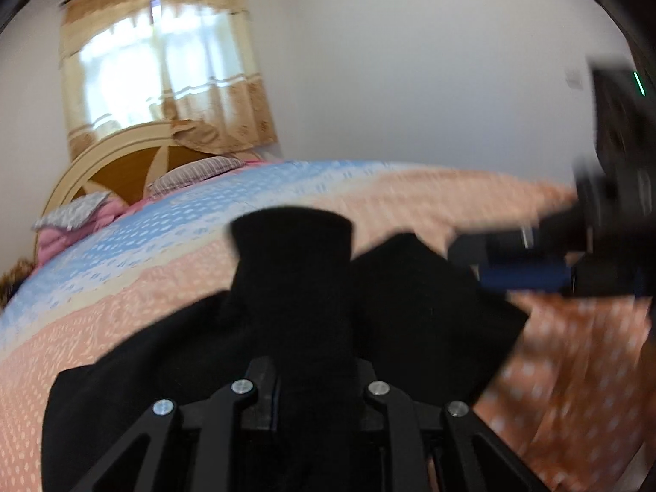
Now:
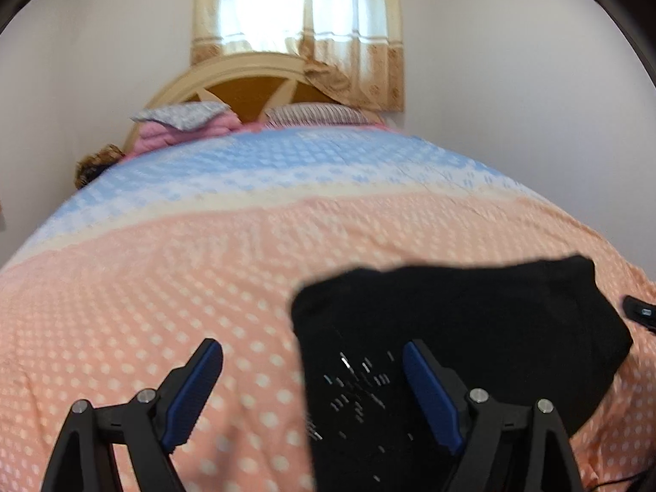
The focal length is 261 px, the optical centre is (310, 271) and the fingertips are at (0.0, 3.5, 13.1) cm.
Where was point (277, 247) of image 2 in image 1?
[105, 332]
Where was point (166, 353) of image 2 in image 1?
[37, 439]
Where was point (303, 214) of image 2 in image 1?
[135, 291]
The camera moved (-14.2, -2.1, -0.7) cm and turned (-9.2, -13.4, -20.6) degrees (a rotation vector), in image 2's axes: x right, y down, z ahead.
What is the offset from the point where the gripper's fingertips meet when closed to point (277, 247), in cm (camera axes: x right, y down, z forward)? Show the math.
Same point in image 1: (105, 332)
Lens distortion: too large to triangulate
Depth ≈ 28.3 cm
Right of the camera = (x - centre x) * depth / focal length = (277 - 310) * 28.3 / 261 = -3.6 cm
Down from the camera = (y - centre y) * depth / focal length = (247 - 271) * 28.3 / 261 = -2.6 cm
From the fingertips = (right, down, depth) - fingertips = (-3.6, -2.6, 28.3) - (0.0, 3.5, 13.1) = (-3.6, -6.1, 15.2) cm
Is that point where the fingertips would close? no
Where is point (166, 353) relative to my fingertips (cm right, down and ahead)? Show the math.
Same point in image 1: (37, 439)
Lens distortion: too large to triangulate
Depth ≈ 17.0 cm
Right of the camera ≈ -11.0 cm
Down from the camera ≈ 6.2 cm
From the fingertips = (right, down, depth) - fingertips = (-11.0, 6.2, 17.0) - (0.0, 3.5, 13.1) = (-11.0, 2.7, 3.9) cm
Is that point where the fingertips would close? no
